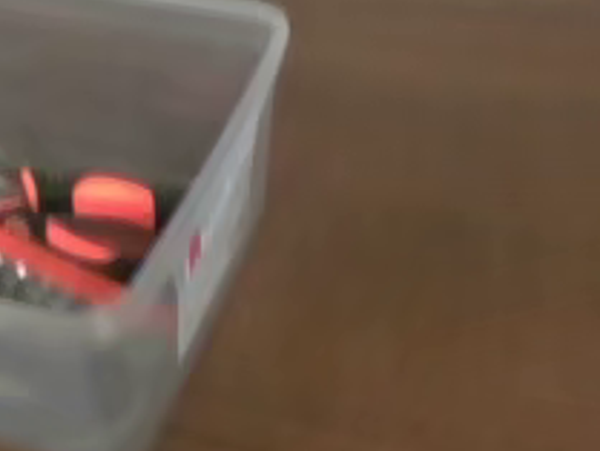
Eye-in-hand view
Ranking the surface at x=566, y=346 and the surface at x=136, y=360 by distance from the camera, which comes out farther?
The surface at x=566, y=346

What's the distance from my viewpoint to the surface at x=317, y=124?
Approximately 49.4 cm

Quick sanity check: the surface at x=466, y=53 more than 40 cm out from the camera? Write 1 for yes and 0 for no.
1

